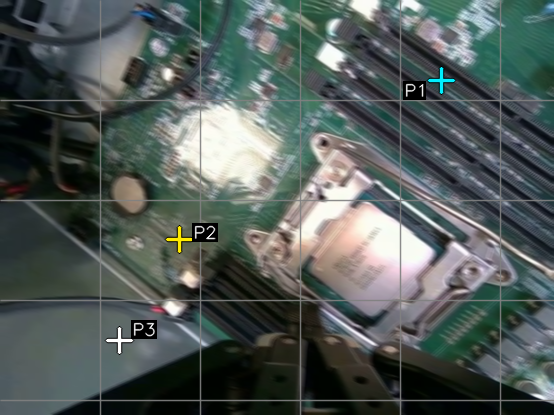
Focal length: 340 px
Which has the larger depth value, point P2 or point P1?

I'd go with point P2.

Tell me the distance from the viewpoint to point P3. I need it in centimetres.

The depth is 15.5 centimeters.

